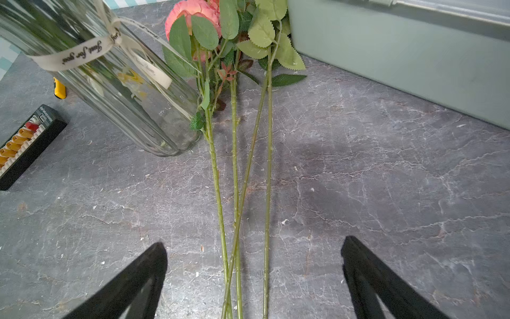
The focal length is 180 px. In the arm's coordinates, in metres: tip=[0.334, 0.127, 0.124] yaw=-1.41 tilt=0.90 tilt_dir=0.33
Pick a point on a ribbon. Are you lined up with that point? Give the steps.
Ribbon: pixel (71, 58)
Spot straight below the gripper: (272, 248)
Gap right in the picture ≈ -0.131 m
Gap up in the picture ≈ 0.123 m
Picture right, in the arm's axes = (cos(yaw), sin(yaw)) = (cos(-1.41), sin(-1.41)) = (0.160, -0.987)
Picture up, in the arm's axes = (-sin(yaw), cos(yaw)) = (0.987, 0.160)
Move = gap right × picture right + gap up × picture up = -0.131 × (0.160, -0.987) + 0.123 × (0.987, 0.160) = (0.100, 0.149) m
New position = tip + move = (0.334, 0.127) + (0.100, 0.149) = (0.434, 0.276) m
Distance to move = √(0.100² + 0.149²) = 0.179 m
Lined up (within 0.02 m)? 0.179 ≥ 0.02, so no
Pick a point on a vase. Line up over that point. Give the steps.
Vase: pixel (45, 27)
Spot straight below the gripper: (272, 248)
Gap right in the picture ≈ -0.128 m
Gap up in the picture ≈ 0.126 m
Picture right, in the arm's axes = (cos(yaw), sin(yaw)) = (cos(-1.41), sin(-1.41)) = (0.160, -0.987)
Picture up, in the arm's axes = (-sin(yaw), cos(yaw)) = (0.987, 0.160)
Move = gap right × picture right + gap up × picture up = -0.128 × (0.160, -0.987) + 0.126 × (0.987, 0.160) = (0.104, 0.146) m
New position = tip + move = (0.334, 0.127) + (0.104, 0.146) = (0.438, 0.273) m
Distance to move = √(0.104² + 0.146²) = 0.179 m
Lined up before the move (within 0.02 m)? 0.179 ≥ 0.02, so no
